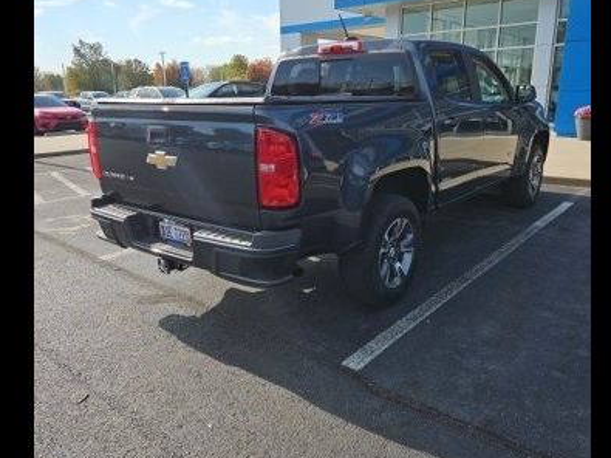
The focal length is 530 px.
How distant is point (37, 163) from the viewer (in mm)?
11990

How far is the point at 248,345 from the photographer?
355cm

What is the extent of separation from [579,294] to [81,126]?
63.9ft

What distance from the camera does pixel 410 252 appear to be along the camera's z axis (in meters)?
4.18

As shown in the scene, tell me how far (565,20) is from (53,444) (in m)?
17.6

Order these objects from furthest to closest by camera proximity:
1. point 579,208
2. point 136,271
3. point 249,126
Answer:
1. point 579,208
2. point 136,271
3. point 249,126

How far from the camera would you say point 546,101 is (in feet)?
54.8

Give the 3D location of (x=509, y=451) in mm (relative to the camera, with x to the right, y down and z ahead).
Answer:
(962, 1045, 2491)

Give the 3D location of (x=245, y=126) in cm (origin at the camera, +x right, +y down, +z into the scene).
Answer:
(-35, -59, 305)

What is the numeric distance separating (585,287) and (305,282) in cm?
235

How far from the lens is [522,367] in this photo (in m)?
3.22

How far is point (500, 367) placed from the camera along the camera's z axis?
3219 mm

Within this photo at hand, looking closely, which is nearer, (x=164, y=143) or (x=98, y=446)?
(x=98, y=446)

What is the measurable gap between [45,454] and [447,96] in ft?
13.0

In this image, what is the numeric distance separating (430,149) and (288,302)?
1.68 metres

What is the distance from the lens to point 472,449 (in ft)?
8.22

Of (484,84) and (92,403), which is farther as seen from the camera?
(484,84)

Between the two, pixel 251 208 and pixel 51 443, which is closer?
pixel 51 443

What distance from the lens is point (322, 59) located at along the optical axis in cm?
510

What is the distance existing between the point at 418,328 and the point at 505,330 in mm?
598

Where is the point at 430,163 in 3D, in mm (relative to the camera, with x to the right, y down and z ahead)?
(1019, -535, 4302)

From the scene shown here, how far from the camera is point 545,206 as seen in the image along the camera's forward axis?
7.12 metres

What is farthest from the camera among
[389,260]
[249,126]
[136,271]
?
[136,271]
